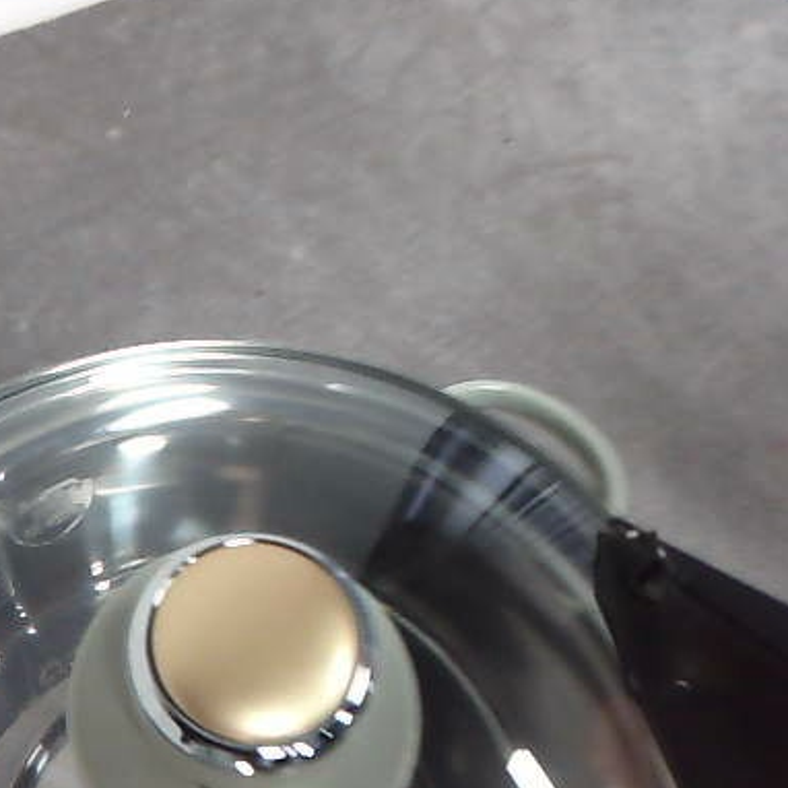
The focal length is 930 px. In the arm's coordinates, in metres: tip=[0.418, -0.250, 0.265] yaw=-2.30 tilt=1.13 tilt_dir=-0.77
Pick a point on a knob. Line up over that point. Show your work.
Knob: at (252, 642)
Spot straight below the gripper: (267, 708)
Offset right in the image ~ -0.003 m
Offset up in the image ~ 0.012 m
Image right, in the arm's axes = (cos(yaw), sin(yaw)) = (cos(-2.30), sin(-2.30)) = (-0.666, -0.746)
Image up, in the arm's axes = (-sin(yaw), cos(yaw)) = (0.746, -0.666)
Move = offset right * image right + offset up * image up = -0.003 * (-0.666, -0.746) + 0.012 * (0.746, -0.666) = (0.011, -0.006) m
Target = tip + move = (0.418, -0.250) + (0.011, -0.006) = (0.429, -0.256) m
Length of the move = sqrt(0.011**2 + (-0.006)**2) = 0.013 m
Lined up to begin with (within 0.02 m)? 0.013 < 0.02, so yes
